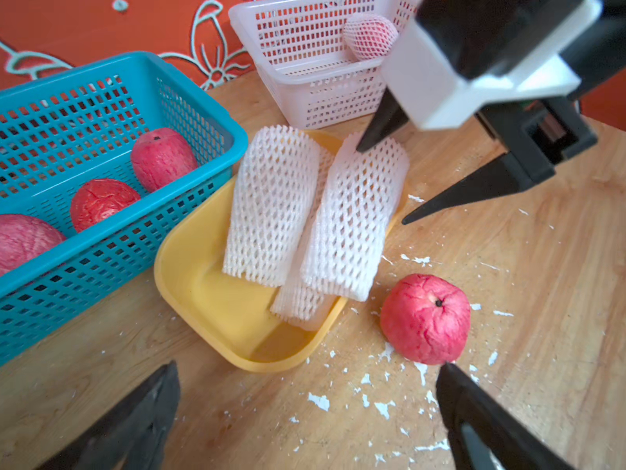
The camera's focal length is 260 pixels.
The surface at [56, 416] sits 21.7 cm from the camera.
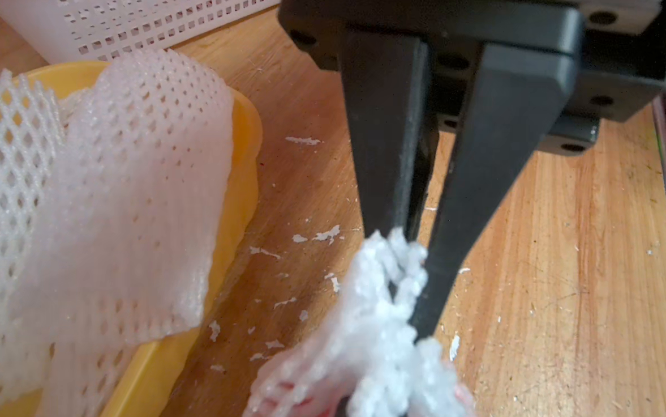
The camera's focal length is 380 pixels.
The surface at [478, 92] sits 9.0 cm from the camera.
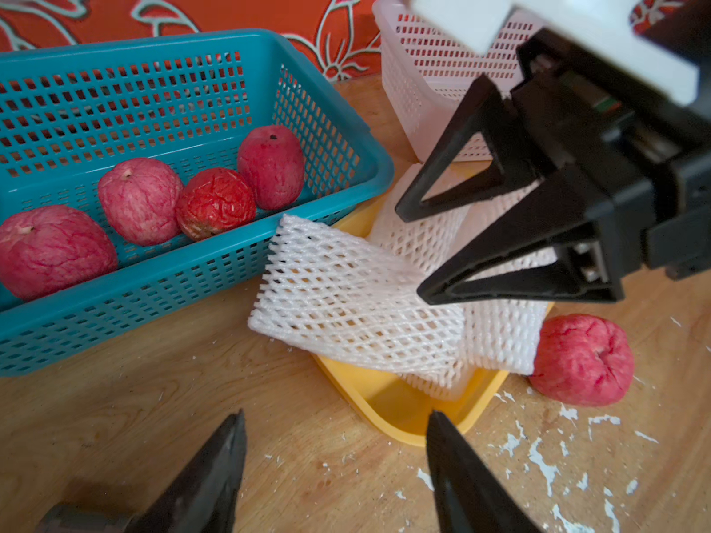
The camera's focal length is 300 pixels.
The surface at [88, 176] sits 30.4 cm from the camera.
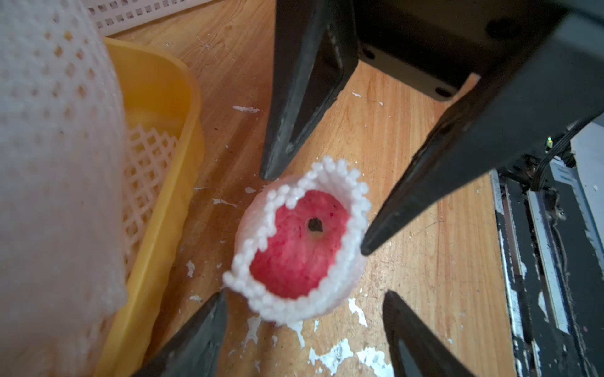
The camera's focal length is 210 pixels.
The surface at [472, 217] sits 22.4 cm from the camera.
